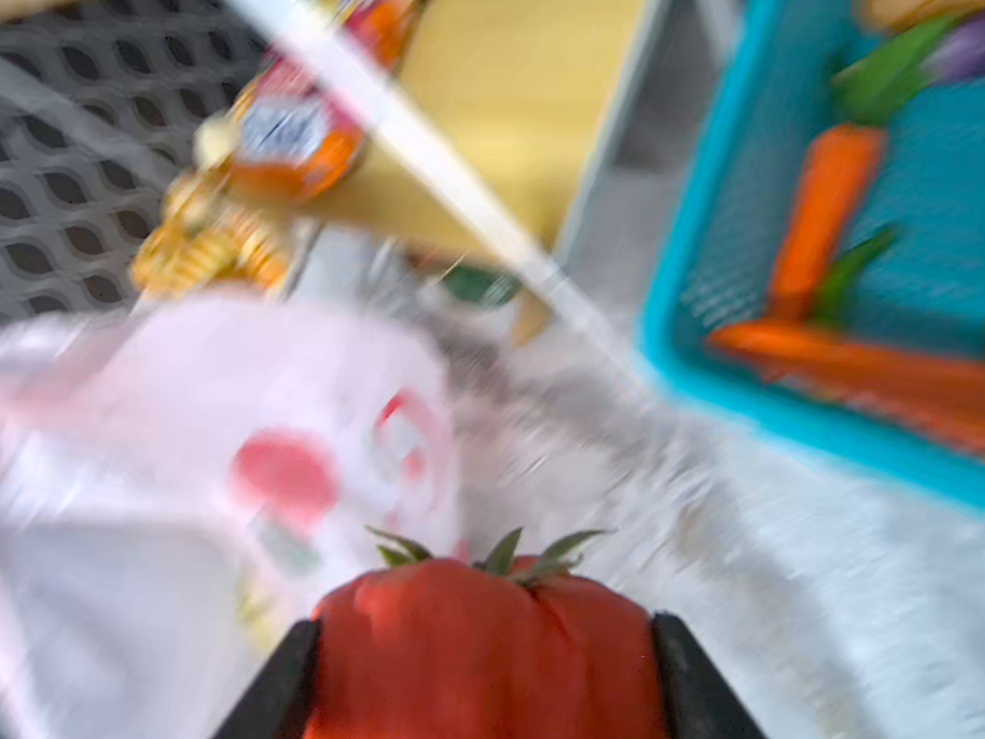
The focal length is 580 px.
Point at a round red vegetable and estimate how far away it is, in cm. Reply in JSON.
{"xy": [486, 735], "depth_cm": 7.1}
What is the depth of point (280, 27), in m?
0.147
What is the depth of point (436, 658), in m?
0.076
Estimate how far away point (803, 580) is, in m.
0.304
